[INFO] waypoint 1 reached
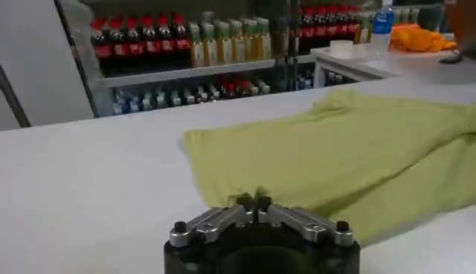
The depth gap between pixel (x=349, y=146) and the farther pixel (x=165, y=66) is 83.7cm.
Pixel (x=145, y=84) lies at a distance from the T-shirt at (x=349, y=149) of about 129.6cm.
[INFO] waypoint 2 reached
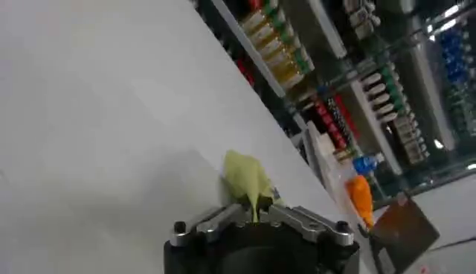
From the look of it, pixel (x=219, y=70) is 44.1cm from the camera.
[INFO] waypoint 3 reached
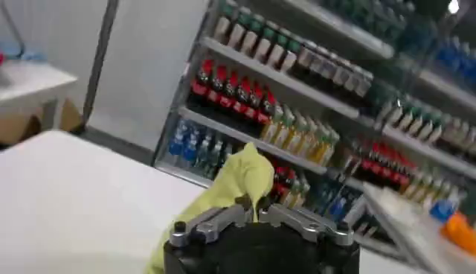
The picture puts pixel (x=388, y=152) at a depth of 147.9cm.
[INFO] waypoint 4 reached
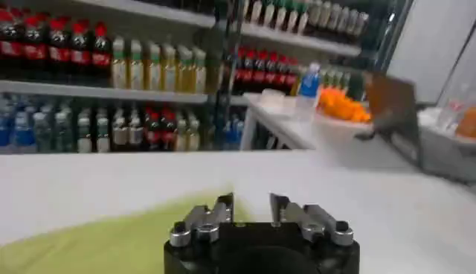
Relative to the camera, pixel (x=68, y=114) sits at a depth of 107.4cm.
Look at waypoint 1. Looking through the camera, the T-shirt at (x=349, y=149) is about 37.7cm away.
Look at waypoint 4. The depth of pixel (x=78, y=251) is 27.2cm.
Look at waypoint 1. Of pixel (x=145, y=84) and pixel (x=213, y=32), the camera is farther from pixel (x=145, y=84).
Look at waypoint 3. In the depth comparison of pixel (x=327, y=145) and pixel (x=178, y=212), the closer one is pixel (x=178, y=212).
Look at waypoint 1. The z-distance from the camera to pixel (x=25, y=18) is 132.0cm.
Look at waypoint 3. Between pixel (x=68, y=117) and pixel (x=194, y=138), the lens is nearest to pixel (x=194, y=138).
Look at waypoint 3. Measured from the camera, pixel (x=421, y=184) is 151.8cm away.
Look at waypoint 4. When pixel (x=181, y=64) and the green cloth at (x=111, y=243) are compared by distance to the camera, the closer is the green cloth at (x=111, y=243).
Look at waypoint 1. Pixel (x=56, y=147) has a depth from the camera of 43.8cm.
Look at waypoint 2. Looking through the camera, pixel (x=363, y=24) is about 118.0cm away.
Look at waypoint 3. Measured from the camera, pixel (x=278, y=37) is 119.8cm away.
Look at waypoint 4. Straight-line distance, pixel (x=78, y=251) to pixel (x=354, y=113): 105.8cm.
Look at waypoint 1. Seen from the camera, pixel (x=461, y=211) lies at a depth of 26.1cm.
